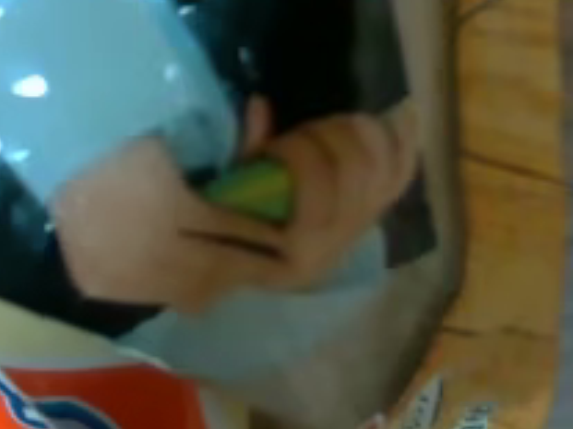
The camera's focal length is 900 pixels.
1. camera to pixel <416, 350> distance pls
I'd estimate 12.2 centimeters.
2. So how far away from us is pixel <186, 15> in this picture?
It's 10.2 centimeters away.
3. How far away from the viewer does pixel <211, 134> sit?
It's 10.4 centimeters away.
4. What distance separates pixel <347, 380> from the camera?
11.7 centimeters.
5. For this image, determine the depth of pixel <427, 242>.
I'd estimate 11.8 centimeters.
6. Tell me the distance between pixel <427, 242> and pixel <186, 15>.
~4.2 centimeters
